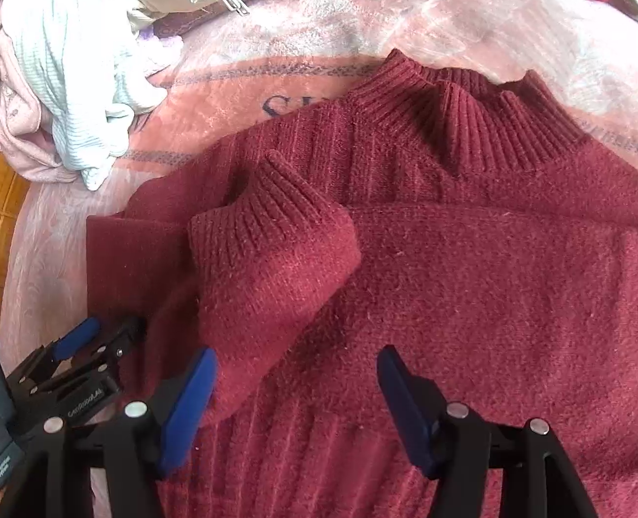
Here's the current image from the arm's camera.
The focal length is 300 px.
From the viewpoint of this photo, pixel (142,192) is 0.239 m away.
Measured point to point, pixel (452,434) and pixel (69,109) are 0.388 m apart.
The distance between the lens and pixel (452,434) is 0.066 m.
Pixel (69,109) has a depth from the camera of 0.207 m.
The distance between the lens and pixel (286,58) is 0.236 m.
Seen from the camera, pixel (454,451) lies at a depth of 0.059 m.
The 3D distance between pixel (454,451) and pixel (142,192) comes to 0.288 m.
